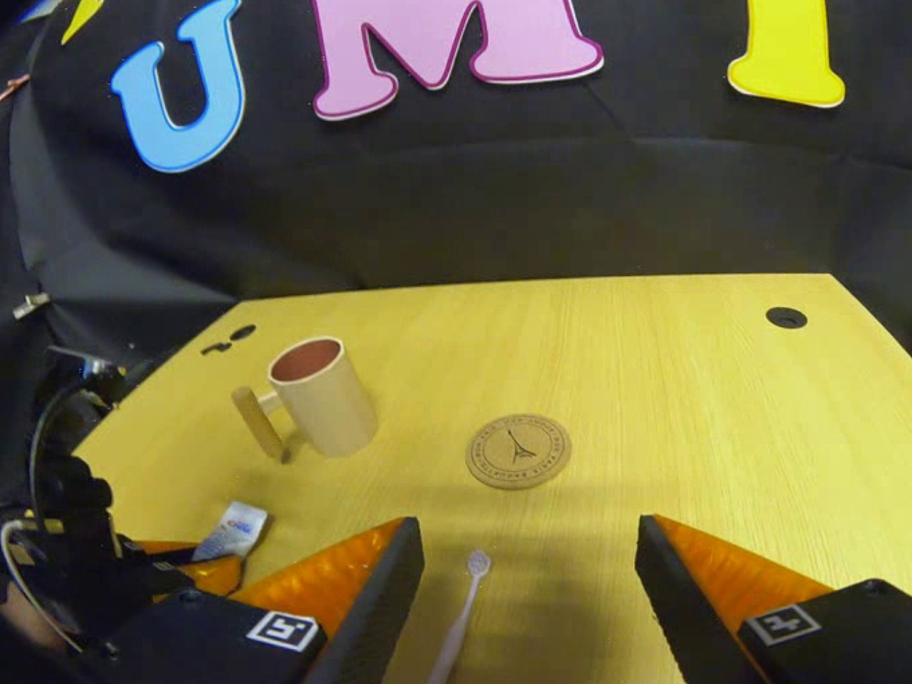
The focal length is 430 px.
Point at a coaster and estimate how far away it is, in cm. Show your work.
Position in the image: (518, 451)
Endpoints: (467, 452), (570, 452)
Size in the image = 570 - 467 = 103 px
True size ≈ 8.7 cm
Depth = focal length * true size / size in the image = 430 * 8.7 / 103 = 36.3 cm
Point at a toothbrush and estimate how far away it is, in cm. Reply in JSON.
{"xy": [447, 647], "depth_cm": 19.5}
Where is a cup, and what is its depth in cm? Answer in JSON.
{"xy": [323, 394], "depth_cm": 32.9}
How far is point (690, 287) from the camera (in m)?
0.561
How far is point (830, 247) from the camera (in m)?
0.496
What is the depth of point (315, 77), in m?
0.426
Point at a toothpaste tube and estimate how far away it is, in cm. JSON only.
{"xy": [232, 530], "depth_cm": 27.4}
